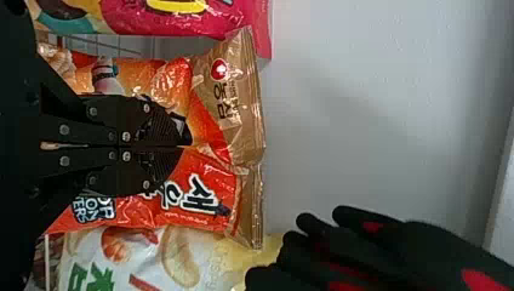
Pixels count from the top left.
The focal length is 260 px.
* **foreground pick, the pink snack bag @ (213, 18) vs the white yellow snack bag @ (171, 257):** The pink snack bag
